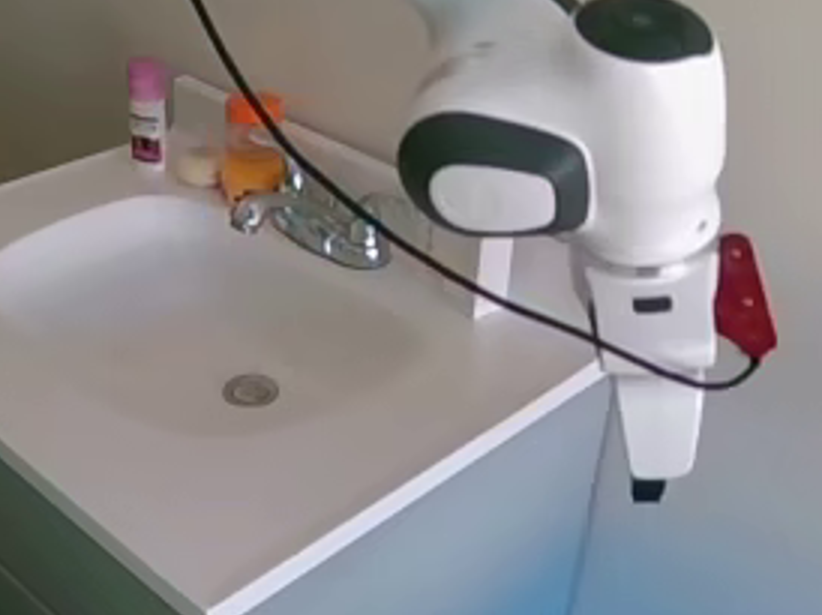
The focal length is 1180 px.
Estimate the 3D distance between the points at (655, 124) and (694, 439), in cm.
18.2
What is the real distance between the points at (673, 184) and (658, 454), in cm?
15.6
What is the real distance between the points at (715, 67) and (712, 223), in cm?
9.5
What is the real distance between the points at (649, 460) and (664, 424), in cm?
2.8
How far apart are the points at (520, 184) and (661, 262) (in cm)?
9.6
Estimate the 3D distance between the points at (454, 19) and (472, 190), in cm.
11.9
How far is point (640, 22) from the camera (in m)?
0.571
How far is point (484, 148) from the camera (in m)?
0.603
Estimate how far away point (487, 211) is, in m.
0.629
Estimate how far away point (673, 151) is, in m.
0.594
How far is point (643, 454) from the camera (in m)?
0.669
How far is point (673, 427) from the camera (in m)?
0.655
